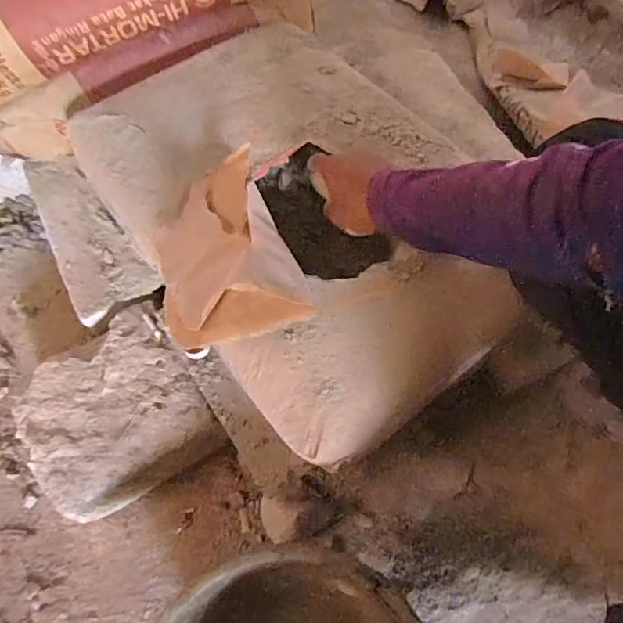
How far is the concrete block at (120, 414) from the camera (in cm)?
62.5
